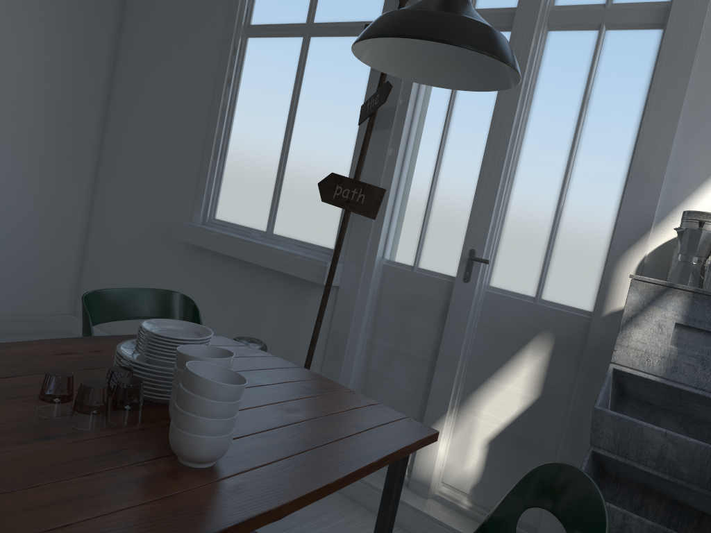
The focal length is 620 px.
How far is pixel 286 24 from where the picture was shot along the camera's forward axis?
13.6 ft

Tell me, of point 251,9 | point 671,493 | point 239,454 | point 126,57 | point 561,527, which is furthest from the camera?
point 126,57

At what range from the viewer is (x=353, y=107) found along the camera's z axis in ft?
12.4

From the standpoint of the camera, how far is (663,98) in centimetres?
265

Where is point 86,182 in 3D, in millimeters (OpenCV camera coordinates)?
(-2329, -827, 5330)

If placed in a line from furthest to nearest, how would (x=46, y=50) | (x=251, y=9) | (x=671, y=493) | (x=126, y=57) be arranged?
(x=126, y=57) > (x=46, y=50) > (x=251, y=9) > (x=671, y=493)

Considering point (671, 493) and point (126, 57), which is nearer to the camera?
point (671, 493)

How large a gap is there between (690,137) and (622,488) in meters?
1.47

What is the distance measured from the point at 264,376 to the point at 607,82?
2.08 meters

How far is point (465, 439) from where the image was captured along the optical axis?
126 inches

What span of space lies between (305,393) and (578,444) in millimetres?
1462

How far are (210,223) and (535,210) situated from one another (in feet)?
7.87

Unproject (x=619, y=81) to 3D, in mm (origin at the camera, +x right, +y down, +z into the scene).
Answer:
(1217, -904, 2835)

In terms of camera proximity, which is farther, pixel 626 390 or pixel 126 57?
pixel 126 57

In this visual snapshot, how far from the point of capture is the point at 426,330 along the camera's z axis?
337 cm

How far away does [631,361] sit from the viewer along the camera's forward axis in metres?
2.10

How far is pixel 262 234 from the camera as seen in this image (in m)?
4.18

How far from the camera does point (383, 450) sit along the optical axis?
1668mm

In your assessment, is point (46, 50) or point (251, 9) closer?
point (251, 9)

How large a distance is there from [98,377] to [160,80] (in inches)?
145

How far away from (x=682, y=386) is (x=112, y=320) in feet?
7.38

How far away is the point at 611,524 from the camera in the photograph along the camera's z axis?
207 cm

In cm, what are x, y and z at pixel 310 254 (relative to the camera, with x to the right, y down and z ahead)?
(-28, -15, 386)
